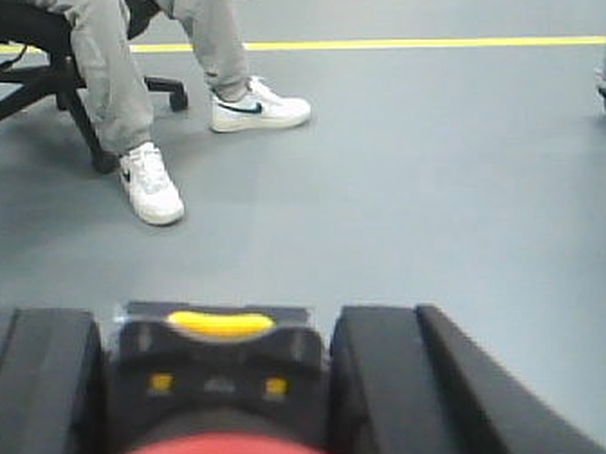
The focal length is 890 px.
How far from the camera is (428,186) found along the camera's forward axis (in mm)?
2109

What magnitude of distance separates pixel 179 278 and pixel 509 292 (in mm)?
647

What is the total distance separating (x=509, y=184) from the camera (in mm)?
2113

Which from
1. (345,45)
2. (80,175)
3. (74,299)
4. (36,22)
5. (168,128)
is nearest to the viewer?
(74,299)

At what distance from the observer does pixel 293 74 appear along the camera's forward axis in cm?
263.6

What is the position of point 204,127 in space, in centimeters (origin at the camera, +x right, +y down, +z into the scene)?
(-26.2, -26.7, 236.9)

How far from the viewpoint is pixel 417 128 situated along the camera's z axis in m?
2.34

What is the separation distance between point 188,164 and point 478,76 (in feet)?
3.02

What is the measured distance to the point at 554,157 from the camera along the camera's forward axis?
7.249 feet

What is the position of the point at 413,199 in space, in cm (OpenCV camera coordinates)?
(25.0, -6.5, 206.7)

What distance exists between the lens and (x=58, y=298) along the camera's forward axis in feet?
5.84

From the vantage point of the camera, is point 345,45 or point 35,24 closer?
point 35,24

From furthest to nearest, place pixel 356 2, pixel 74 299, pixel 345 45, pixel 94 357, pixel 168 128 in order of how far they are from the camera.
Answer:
1. pixel 356 2
2. pixel 345 45
3. pixel 168 128
4. pixel 74 299
5. pixel 94 357

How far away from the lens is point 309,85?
2.58m

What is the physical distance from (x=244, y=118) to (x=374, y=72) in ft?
1.66

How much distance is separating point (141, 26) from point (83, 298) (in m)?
0.74

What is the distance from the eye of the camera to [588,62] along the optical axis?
266.4 centimetres

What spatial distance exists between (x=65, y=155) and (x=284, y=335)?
224.3 centimetres

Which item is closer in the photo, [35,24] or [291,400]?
[291,400]

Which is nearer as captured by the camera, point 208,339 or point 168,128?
point 208,339

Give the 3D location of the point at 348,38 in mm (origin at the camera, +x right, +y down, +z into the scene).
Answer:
(150, -606, 2857)

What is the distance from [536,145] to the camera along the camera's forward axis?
2259mm
